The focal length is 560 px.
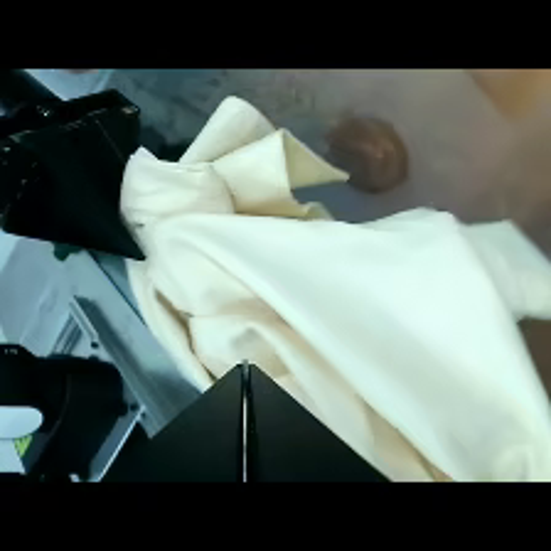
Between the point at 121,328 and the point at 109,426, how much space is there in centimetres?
14.8

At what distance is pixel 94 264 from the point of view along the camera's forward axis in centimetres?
85.4

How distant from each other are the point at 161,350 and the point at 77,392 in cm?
11.1

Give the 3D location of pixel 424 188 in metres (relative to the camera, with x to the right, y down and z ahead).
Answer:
(0.164, -0.105, 0.500)

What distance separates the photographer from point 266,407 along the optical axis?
6.45 inches

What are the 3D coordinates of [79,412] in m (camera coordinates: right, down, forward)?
(-0.180, 0.120, 0.639)

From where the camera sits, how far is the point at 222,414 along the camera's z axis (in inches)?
6.05

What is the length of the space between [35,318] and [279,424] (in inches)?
34.03

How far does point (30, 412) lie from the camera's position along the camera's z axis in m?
0.611

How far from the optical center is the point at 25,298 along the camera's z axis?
3.251 feet

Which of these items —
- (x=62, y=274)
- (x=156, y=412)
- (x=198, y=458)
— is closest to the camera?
(x=198, y=458)

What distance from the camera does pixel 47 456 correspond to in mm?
641

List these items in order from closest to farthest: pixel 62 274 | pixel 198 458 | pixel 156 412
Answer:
1. pixel 198 458
2. pixel 156 412
3. pixel 62 274

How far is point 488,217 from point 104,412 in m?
0.457

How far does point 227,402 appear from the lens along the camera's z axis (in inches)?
6.42

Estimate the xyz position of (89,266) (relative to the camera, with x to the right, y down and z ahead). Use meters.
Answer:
(-0.229, -0.060, 0.864)

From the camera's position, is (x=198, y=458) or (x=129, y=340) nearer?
(x=198, y=458)

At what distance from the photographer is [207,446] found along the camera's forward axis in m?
0.134

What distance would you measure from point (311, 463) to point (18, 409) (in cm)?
54.0

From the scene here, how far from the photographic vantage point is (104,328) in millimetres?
778

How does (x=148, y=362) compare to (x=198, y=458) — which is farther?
(x=148, y=362)

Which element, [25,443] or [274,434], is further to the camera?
[25,443]
